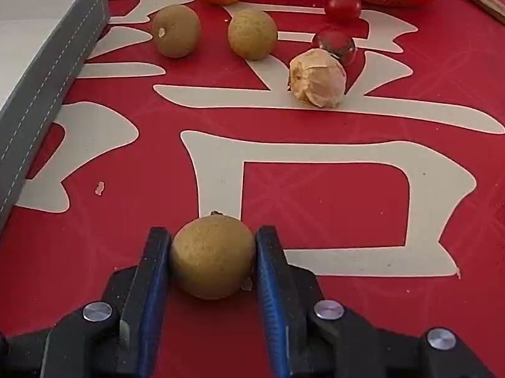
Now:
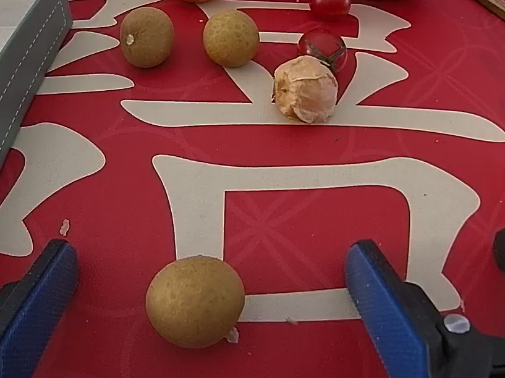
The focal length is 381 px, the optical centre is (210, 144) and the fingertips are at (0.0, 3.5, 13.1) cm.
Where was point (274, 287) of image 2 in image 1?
[286, 243]
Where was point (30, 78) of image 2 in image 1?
[71, 65]
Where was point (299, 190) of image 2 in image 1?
[309, 163]
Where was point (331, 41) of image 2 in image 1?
[341, 38]
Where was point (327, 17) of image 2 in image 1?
[340, 20]
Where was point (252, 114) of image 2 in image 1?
[270, 99]
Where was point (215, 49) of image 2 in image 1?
[238, 42]
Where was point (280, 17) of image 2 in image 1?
[297, 19]
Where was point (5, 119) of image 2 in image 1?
[49, 98]
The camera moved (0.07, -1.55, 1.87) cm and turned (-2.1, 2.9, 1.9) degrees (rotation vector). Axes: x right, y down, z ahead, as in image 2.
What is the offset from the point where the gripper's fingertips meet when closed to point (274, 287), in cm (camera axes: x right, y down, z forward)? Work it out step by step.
Match in image 1: (286, 243)
Lens distortion: too large to triangulate
Estimated depth ≈ 11.2 cm
Right of the camera ≈ 2.0 cm
Down from the camera ≈ 4.5 cm
Offset = (right, down, depth) - fingertips = (2.0, 4.5, 11.2) - (0.0, 3.5, 13.1) = (2.0, 1.0, -1.9) cm
Between the fingers? maybe
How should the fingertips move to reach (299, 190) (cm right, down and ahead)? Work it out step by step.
Match in image 1: (309, 163)
Lens distortion: small
Without the rotation = (309, 163) rotated by (2.1, -2.9, -1.9) degrees = (289, 146)
Disparity in y = 146 - 190 = -44 px
Pixels from centre = 146 - 144 = 2 px
Depth = (focal length × move down - pixels from centre × move ahead) / disparity = (381 × (-1.55) - 2 × 1.87) / (-44) = (-590.55 - 3.74) / (-44) = -594.29 / (-44) = 13.5 cm
Right of the camera = (x - centre x) × depth / focal length = (299 - 210) × 13.5 / 381 = 3.2 cm
Down from the camera = (y - centre y) × depth / focal length = (190 - 144) × 13.5 / 381 = 1.6 cm
Offset = (right, down, depth) - fingertips = (3.2, 1.6, 13.5) - (0.0, 3.5, 13.1) = (3.2, -1.9, 0.4) cm
Between the fingers? maybe
